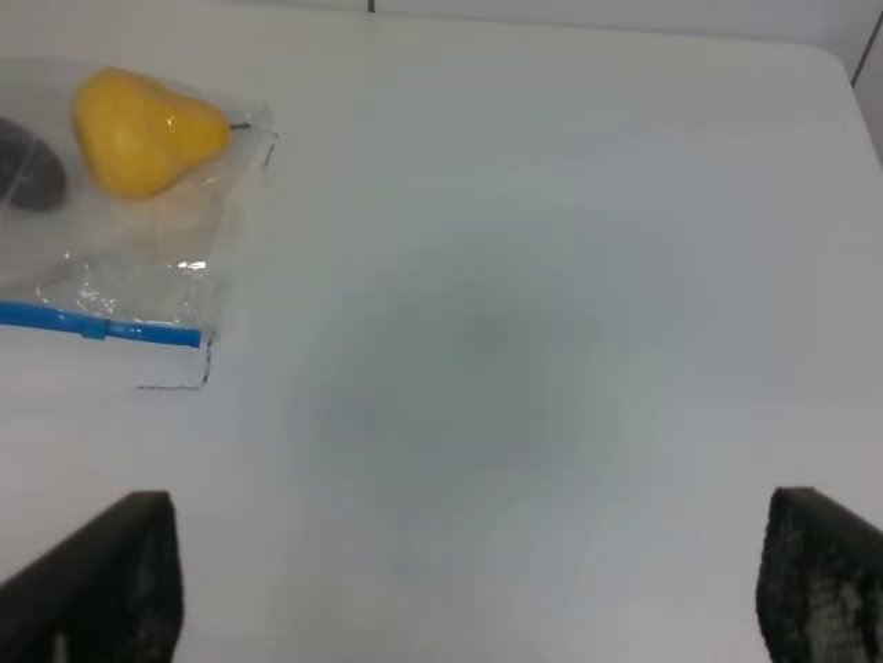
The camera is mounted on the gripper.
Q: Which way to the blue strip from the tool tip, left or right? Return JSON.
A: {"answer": "left"}
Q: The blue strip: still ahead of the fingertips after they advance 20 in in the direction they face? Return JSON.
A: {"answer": false}
